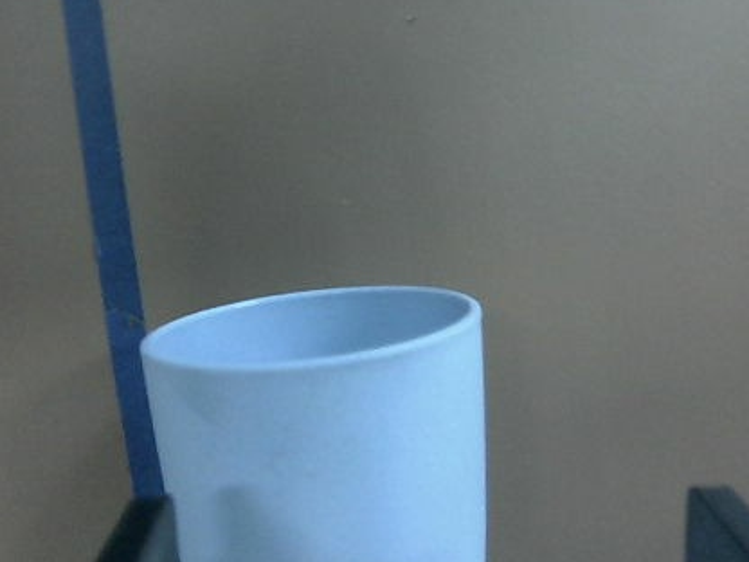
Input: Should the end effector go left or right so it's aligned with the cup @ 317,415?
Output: left
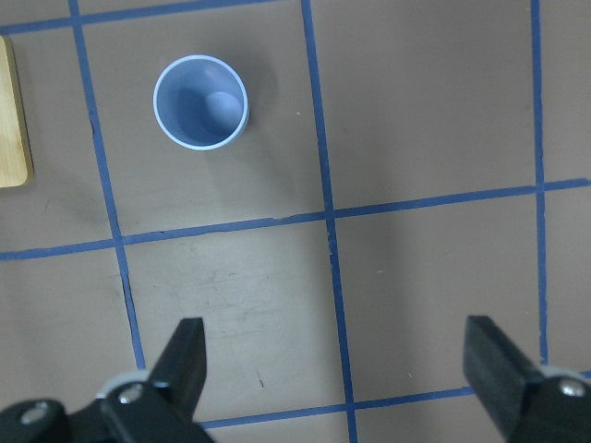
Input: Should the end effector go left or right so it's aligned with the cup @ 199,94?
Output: left
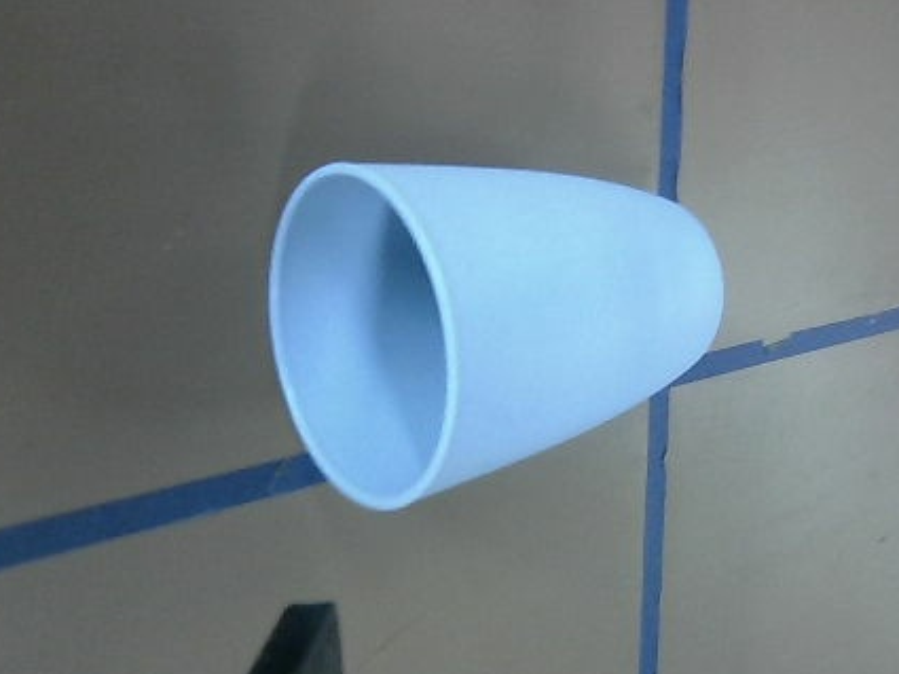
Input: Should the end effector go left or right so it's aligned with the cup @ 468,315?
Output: left
